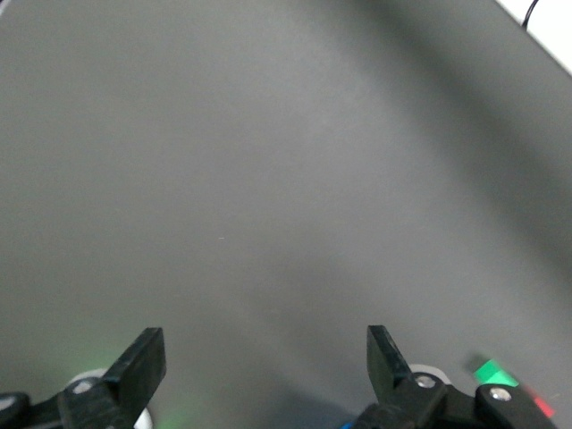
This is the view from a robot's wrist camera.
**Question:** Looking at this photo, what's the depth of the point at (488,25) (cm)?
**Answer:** 51.0 cm

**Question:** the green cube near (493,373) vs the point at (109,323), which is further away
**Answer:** The point at (109,323)

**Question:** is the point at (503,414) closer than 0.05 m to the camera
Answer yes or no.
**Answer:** No

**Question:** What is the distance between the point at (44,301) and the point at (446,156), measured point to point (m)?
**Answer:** 0.809 m

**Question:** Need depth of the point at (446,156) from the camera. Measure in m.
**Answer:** 0.545 m

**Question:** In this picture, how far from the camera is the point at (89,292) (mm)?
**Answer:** 680 mm

